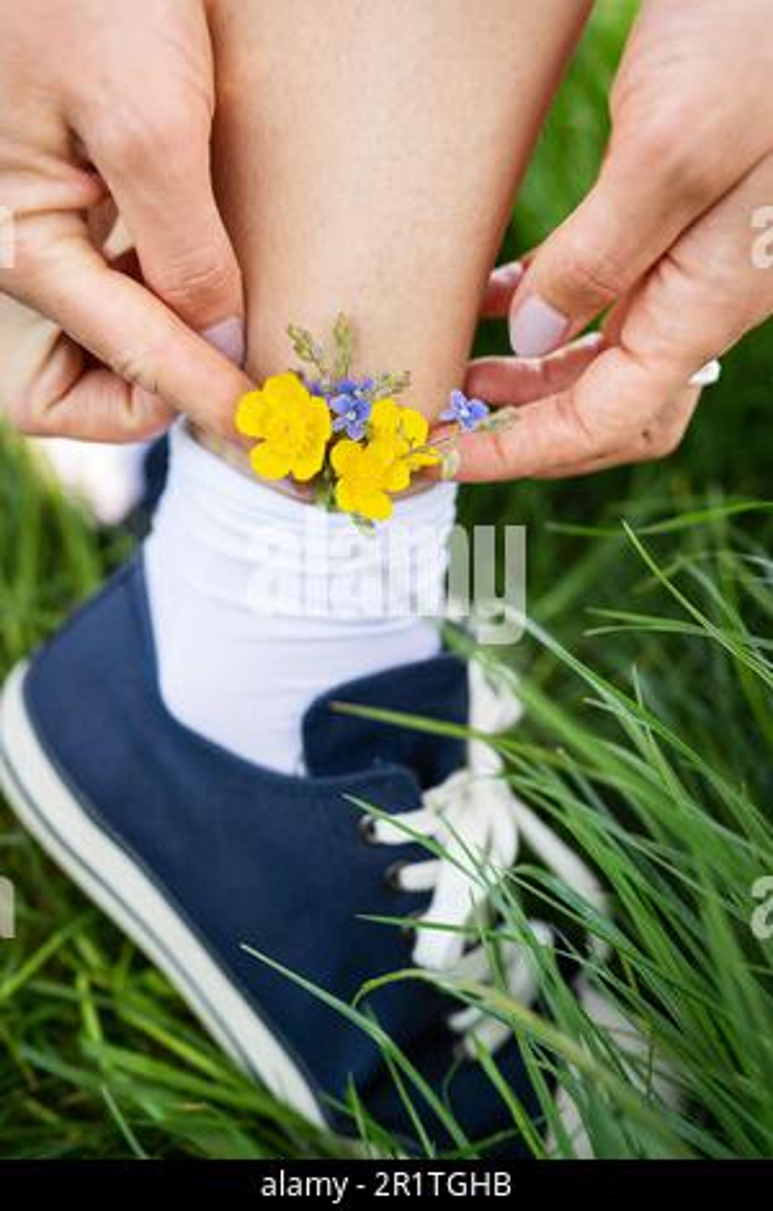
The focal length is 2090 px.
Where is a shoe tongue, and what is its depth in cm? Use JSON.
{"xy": [390, 740], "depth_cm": 57.3}
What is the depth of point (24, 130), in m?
0.465
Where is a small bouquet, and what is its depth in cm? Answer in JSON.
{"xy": [346, 429], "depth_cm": 47.3}
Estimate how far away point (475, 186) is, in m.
0.490
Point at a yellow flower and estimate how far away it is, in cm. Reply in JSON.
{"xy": [284, 429], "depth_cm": 47.7}
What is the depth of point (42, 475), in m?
0.733
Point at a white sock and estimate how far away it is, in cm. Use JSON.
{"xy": [282, 601], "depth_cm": 55.1}
